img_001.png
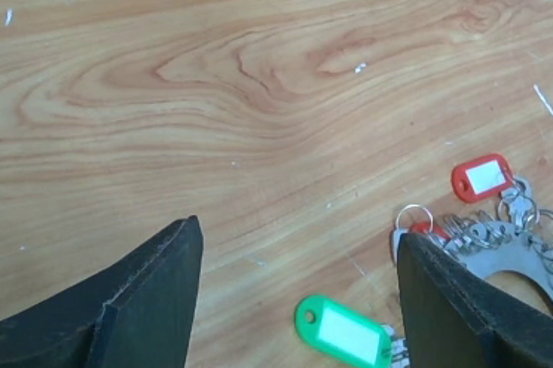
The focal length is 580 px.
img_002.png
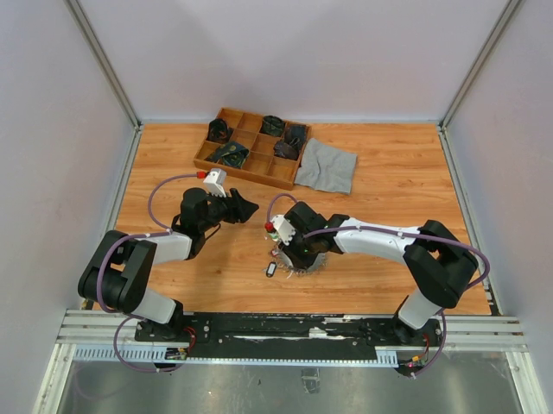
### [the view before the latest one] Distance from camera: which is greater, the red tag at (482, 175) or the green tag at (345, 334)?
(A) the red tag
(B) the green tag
(A)

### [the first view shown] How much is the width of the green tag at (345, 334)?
0.021 m.

